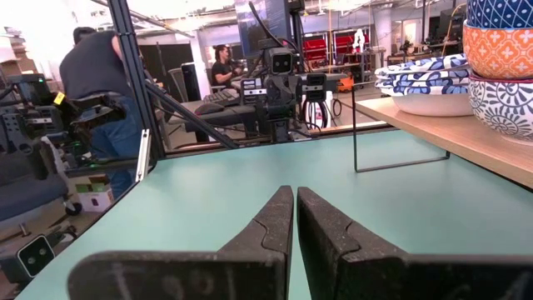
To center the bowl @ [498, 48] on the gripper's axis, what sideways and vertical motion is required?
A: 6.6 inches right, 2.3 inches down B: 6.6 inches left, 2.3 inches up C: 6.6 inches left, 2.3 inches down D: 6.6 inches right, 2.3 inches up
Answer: D
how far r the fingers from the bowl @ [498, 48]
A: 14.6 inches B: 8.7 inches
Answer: B
